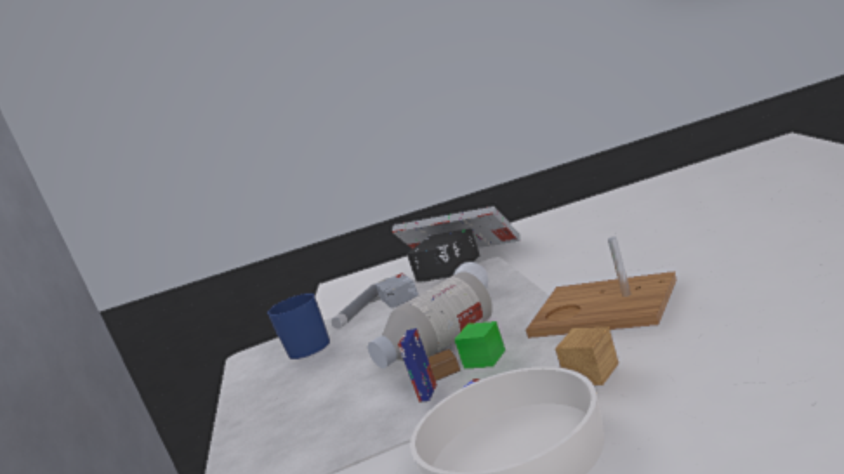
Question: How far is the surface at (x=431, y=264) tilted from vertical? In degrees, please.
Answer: 0 degrees

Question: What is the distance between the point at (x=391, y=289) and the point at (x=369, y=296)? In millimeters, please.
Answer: 58 mm

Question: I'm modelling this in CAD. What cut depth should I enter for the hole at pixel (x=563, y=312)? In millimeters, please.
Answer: 4 mm

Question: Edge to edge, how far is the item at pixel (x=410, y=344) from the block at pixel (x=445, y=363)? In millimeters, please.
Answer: 8 mm

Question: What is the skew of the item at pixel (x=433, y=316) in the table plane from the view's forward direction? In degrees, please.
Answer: 56 degrees

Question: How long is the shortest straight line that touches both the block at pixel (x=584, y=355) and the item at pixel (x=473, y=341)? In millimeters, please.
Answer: 93 mm

